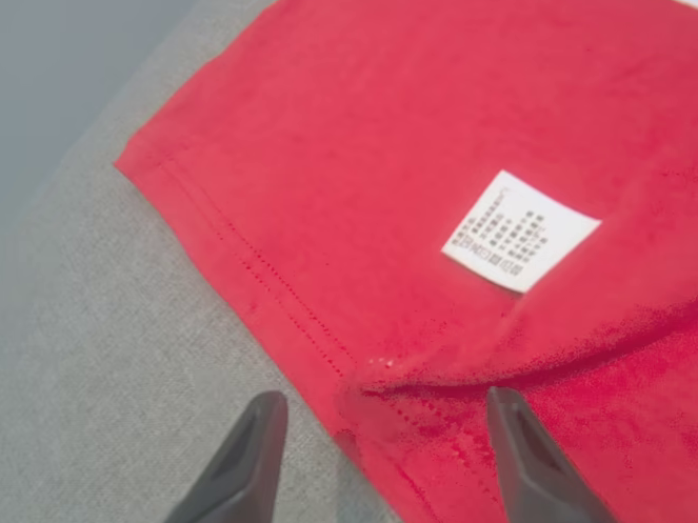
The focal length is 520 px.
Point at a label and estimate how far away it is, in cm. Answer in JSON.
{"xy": [520, 229], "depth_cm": 12.9}
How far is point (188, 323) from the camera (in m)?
0.175
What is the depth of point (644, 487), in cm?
10.1
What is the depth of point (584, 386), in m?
0.111
